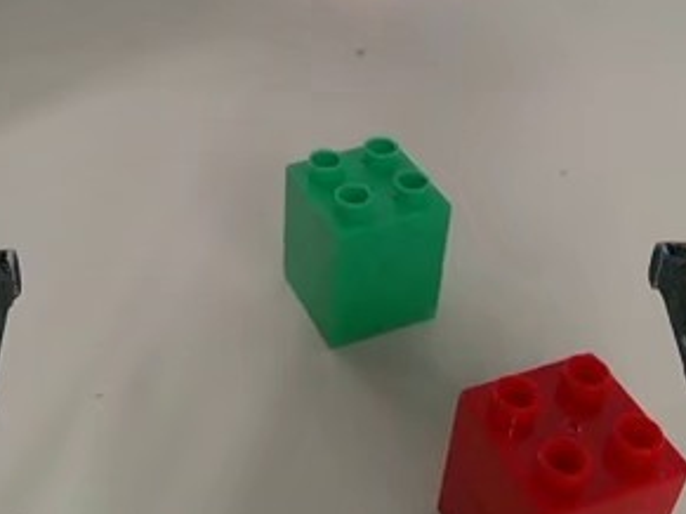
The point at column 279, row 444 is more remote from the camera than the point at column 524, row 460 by 4.4 centimetres.
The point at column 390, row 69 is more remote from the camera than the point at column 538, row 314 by 9.6 centimetres.
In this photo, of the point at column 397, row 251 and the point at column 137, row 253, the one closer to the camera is the point at column 397, row 251.
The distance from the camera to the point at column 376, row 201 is 22.1 centimetres.
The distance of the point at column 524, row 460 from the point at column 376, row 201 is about 7.6 centimetres.
